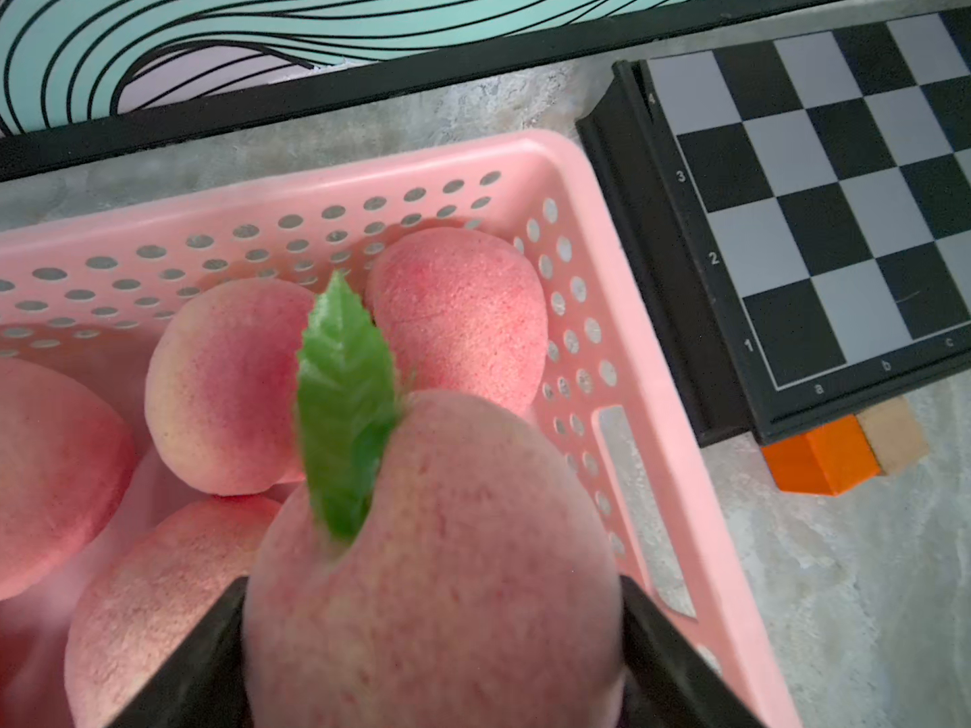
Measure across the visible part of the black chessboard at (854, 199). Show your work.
Actual size ≈ 18.5 cm
Opposite edges: (826, 31), (887, 395)
Size in pixels = √((887 − 826)² + (395 − 31)²) = 369 px
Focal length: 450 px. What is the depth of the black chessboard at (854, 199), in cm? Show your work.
Distance = focal length × actual size ÷ size in pixels = 450 × 18.5 ÷ 369 = 22.6 cm
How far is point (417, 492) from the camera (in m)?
0.073
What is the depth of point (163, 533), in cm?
14.1
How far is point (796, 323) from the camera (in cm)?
20.7
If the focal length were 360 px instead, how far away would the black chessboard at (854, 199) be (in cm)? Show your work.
Distance = focal length × actual size ÷ size in pixels = 360 × 18.5 ÷ 369 = 18.0 cm
